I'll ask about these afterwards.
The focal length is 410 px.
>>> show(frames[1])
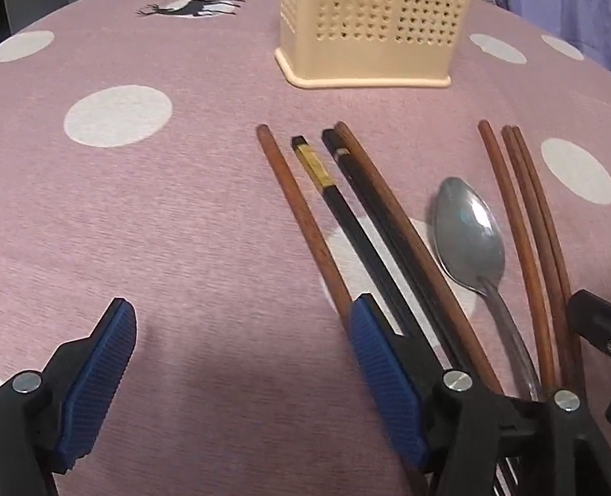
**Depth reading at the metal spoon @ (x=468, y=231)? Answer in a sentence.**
The metal spoon @ (x=468, y=231) sits 16.7 cm from the camera.

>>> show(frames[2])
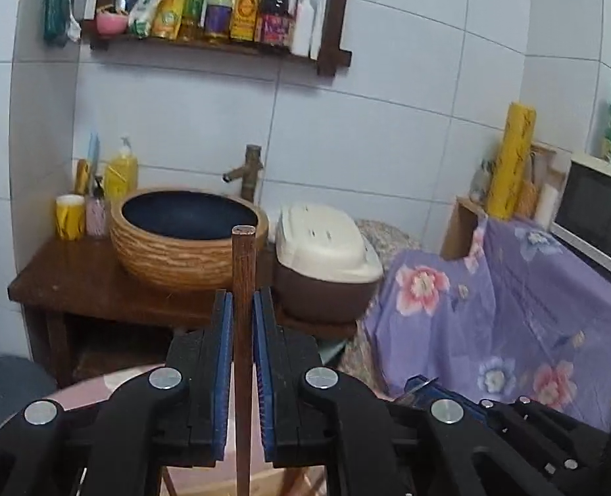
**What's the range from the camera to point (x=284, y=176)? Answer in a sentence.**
In this image, the depth of point (x=284, y=176) is roughly 120.7 cm.

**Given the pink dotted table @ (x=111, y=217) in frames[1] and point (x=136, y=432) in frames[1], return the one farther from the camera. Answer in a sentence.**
Measured from the camera, the farther of the pink dotted table @ (x=111, y=217) in frames[1] and point (x=136, y=432) in frames[1] is the pink dotted table @ (x=111, y=217) in frames[1].

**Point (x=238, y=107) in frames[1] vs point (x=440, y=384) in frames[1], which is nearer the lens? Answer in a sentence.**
Weighing point (x=238, y=107) in frames[1] against point (x=440, y=384) in frames[1] for camera distance, the nearer is point (x=440, y=384) in frames[1].

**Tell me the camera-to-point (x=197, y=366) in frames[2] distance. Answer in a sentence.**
Point (x=197, y=366) in frames[2] appears at a camera distance of 8.9 cm.

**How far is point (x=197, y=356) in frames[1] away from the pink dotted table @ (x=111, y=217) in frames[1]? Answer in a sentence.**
The straight-line distance between point (x=197, y=356) in frames[1] and the pink dotted table @ (x=111, y=217) in frames[1] is 8.0 cm.

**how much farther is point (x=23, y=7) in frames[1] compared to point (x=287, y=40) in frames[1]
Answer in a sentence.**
Along the optical axis, point (x=23, y=7) in frames[1] is offset behind point (x=287, y=40) in frames[1] by 31.4 cm.

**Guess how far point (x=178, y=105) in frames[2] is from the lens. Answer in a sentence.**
Point (x=178, y=105) in frames[2] has a depth from the camera of 105.0 cm.

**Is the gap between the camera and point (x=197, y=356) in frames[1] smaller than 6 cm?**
No.

